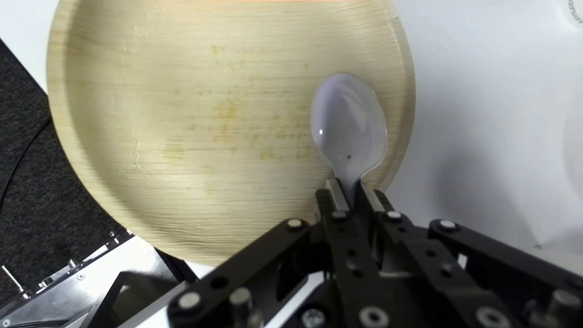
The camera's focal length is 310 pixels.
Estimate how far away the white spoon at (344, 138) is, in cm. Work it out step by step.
Actual size ≈ 3.9 cm
Edges: (321, 152), (384, 117)
Apparent size = √((384 − 321)² + (152 − 117)²) = 72 px
Distance = focal length × actual size ÷ apparent size = 310 × 3.9 ÷ 72 = 16.8 cm
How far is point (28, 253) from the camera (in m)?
0.85
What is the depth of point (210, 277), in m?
0.09
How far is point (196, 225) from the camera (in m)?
0.23
